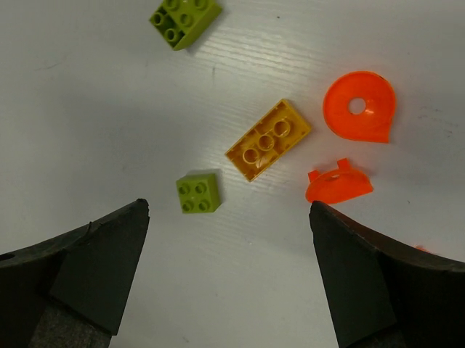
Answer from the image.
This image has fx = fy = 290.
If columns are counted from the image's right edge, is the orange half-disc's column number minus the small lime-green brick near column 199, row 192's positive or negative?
negative

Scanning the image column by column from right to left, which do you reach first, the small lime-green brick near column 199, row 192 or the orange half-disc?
the orange half-disc

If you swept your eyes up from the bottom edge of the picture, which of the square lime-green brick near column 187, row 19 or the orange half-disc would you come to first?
the orange half-disc

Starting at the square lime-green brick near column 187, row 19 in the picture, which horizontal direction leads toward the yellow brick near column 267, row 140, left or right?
right

